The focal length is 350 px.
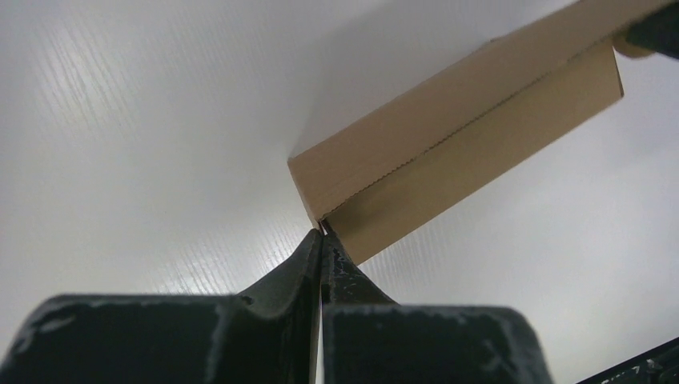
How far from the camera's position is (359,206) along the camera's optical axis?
0.552ft

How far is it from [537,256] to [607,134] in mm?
120

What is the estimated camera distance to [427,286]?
0.296m

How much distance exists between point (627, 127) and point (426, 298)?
0.750 feet

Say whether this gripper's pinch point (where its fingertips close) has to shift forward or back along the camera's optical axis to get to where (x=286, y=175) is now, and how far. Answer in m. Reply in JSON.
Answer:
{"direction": "forward", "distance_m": 0.103}

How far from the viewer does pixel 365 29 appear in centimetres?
23.9

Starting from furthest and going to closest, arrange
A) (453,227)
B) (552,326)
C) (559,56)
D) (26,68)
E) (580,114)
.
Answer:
(552,326) > (453,227) > (26,68) > (580,114) > (559,56)

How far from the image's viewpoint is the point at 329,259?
0.105m

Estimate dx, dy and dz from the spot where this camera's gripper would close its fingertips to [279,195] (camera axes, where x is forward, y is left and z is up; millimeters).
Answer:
(106, 37, 16)

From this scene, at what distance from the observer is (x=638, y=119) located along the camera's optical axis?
0.296 meters

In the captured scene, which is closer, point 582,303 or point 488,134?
point 488,134

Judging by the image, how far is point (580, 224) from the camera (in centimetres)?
31.1

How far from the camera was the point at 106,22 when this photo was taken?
21.1cm

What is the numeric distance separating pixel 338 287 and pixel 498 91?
0.122 m

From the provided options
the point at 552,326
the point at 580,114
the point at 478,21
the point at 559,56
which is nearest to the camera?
the point at 559,56

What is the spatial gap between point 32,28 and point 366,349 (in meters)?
0.279

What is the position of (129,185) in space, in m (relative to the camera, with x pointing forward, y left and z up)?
(0.235, 0.143, 0.006)

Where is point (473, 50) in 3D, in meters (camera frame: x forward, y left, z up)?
(0.256, -0.101, 0.108)

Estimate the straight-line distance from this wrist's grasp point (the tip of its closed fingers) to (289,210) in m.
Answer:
0.114

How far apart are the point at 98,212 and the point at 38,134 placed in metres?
0.060

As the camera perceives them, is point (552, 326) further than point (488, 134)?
Yes

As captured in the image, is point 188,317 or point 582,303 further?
point 582,303

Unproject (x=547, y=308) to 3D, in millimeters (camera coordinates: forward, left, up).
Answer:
(327, -200, -109)

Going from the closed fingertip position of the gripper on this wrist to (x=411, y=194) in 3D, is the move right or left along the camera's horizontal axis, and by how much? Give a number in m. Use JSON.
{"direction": "right", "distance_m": 0.043}

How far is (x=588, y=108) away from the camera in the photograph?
17.8 centimetres

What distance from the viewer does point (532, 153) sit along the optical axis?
18.2 cm

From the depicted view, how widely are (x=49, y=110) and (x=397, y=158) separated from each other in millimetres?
223
